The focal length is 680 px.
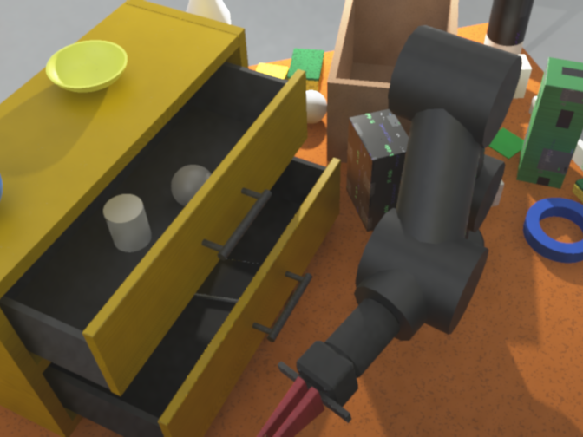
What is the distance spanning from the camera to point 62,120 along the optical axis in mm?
822

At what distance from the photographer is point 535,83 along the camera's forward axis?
131.5 centimetres

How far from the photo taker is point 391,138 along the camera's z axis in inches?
38.92

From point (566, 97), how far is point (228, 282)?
1.872 ft

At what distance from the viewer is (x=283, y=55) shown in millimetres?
2748

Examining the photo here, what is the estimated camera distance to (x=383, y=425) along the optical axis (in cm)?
86.6

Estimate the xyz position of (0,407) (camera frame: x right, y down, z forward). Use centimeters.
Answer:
(-37.8, 24.5, 90.7)

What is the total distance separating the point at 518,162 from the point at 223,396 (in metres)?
0.657

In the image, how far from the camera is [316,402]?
66.0cm

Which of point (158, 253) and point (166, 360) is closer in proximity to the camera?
point (158, 253)

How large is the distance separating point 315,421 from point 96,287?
1.054ft

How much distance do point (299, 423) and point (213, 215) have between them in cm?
26.3

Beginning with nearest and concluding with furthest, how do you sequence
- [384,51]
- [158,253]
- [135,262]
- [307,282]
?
1. [158,253]
2. [135,262]
3. [307,282]
4. [384,51]

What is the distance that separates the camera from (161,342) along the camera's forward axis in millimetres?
938

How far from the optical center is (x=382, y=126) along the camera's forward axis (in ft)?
3.303

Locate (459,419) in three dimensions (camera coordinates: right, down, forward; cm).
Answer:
(21.6, 25.9, 86.7)
